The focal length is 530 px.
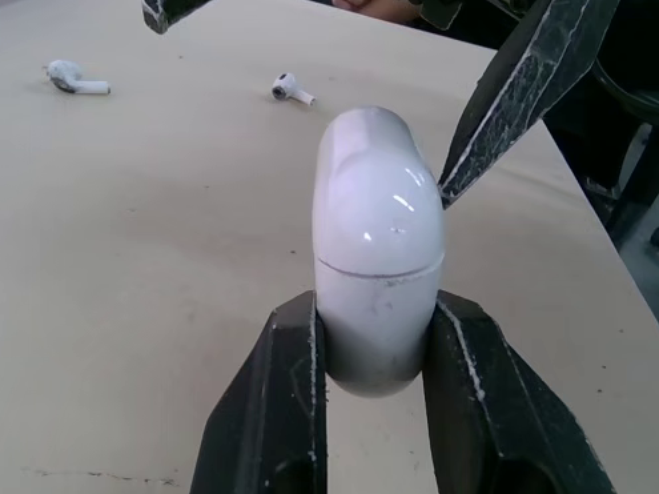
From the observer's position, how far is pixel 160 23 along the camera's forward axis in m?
0.114

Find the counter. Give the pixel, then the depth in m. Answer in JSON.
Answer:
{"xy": [103, 302], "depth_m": 0.156}

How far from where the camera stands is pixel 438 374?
77mm

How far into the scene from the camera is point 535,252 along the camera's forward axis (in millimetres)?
239

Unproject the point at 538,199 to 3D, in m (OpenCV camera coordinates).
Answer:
(0.114, -0.026, 0.286)

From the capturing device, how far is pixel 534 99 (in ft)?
0.315

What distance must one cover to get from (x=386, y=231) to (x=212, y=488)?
3.9 cm

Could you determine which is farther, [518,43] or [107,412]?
[107,412]

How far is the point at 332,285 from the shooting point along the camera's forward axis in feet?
0.250

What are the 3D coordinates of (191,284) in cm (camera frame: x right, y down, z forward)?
(-4.5, 1.2, 17.2)

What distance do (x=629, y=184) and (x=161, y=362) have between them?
1088 mm

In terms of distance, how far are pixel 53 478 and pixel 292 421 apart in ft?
0.263

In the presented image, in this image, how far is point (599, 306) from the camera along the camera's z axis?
21.3 cm

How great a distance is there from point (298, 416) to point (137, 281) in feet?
0.391

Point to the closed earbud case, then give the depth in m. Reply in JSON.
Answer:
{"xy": [376, 220], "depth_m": 0.073}

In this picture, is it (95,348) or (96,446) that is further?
(95,348)

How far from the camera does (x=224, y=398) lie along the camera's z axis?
6.8 centimetres

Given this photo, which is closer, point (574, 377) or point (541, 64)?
point (541, 64)

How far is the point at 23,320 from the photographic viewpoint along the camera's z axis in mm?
145
